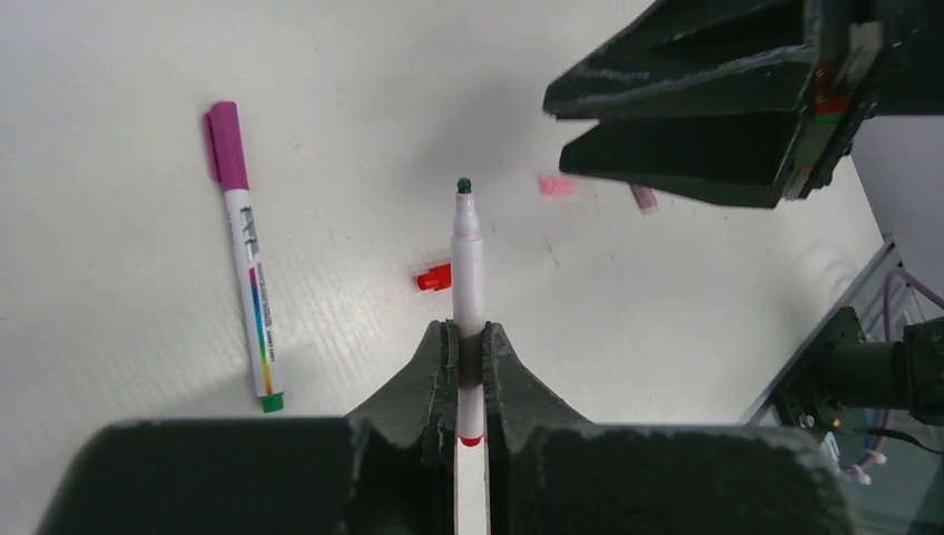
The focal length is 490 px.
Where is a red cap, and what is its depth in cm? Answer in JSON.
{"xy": [434, 279], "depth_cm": 25.9}
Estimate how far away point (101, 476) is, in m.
0.032
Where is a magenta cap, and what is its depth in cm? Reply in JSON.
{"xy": [220, 119], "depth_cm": 21.5}
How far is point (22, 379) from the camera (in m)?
0.173
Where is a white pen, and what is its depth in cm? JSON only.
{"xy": [466, 239], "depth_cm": 12.6}
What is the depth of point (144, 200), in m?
0.201
